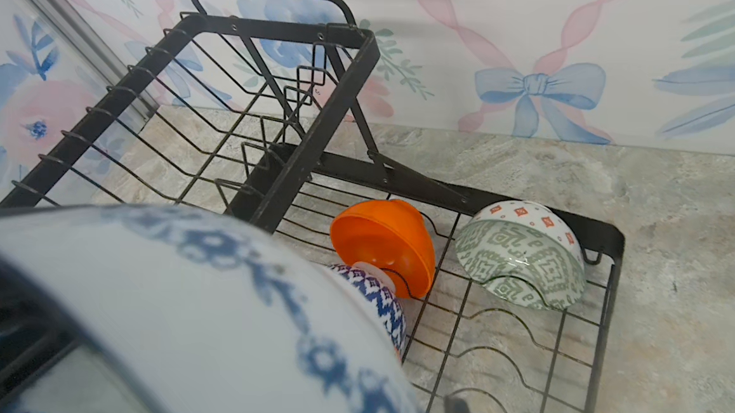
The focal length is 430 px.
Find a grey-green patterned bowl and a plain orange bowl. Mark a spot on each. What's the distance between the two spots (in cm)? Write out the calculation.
Grey-green patterned bowl: pixel (515, 260), depth ≈ 43.3 cm
Plain orange bowl: pixel (370, 242), depth ≈ 43.4 cm
Difference in the image plane ≈ 14.8 cm
Depth difference = 43.4 - 43.3 = 0.1 cm
Straight-line distance = sqrt(difference in the image plane^2 + depth difference^2) = sqrt(14.8^2 + 0.1^2) = 14.8 cm
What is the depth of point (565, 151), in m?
0.516
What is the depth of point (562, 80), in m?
0.472
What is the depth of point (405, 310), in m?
0.442
